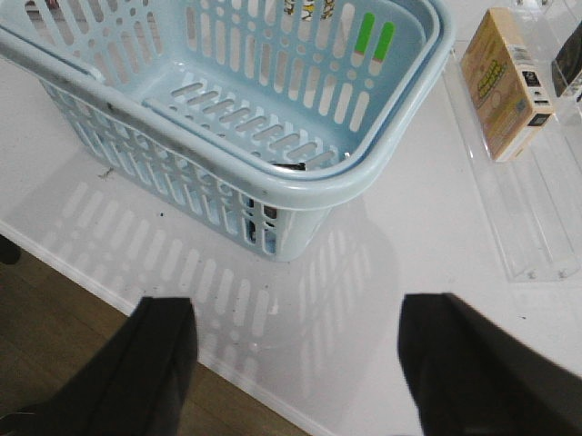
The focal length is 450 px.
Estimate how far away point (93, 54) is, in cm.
42.6
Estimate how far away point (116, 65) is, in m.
0.464
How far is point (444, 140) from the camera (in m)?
0.521
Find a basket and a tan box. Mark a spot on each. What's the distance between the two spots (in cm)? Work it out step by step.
Basket: at (253, 113), depth ~ 50.5 cm
Tan box: at (512, 104), depth ~ 46.4 cm
Gap across the image ~ 27.0 cm
Depth gap = 50.5 - 46.4 = 4.1 cm
Distance = sqrt(gap across the image**2 + depth gap**2) = sqrt(27.0**2 + 4.1**2) = 27.3 cm
